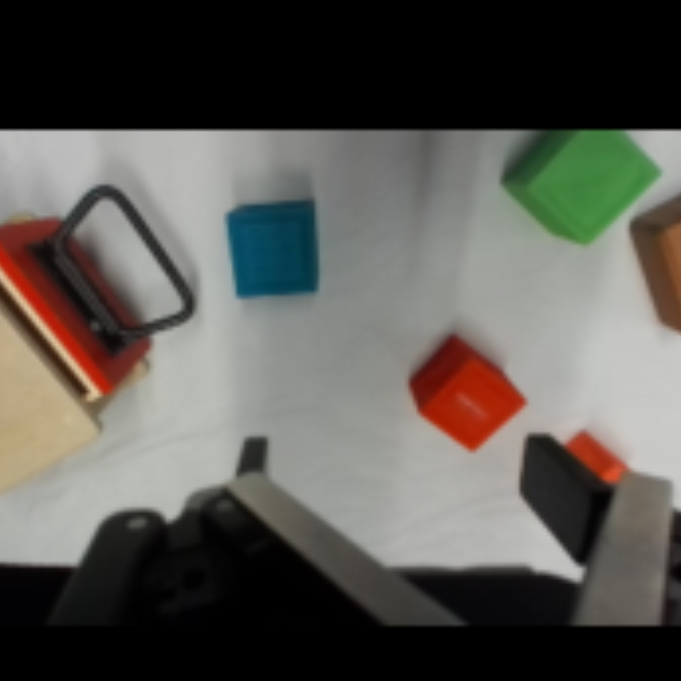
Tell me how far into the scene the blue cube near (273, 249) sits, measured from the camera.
about 12.4 inches
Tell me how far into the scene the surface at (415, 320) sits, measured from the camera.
about 15.0 inches
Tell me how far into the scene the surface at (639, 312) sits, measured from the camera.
about 15.1 inches
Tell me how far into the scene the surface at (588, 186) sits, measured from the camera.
about 12.1 inches
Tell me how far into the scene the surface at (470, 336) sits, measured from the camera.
about 15.2 inches
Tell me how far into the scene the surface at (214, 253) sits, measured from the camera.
about 14.2 inches
